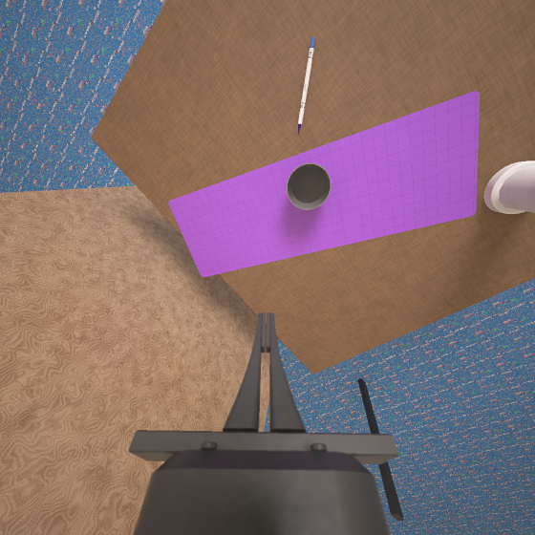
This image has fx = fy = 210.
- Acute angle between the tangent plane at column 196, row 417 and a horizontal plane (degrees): 90°
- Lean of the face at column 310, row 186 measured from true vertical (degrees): 90°
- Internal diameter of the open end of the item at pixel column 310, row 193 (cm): 7.9 centimetres
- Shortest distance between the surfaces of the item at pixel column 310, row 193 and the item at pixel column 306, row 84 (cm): 6.0 centimetres
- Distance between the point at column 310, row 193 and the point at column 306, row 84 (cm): 18.8 centimetres
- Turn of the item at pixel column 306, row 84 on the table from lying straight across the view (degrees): 83°
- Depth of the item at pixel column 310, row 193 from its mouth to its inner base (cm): 5.9 centimetres
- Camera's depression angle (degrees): 65°
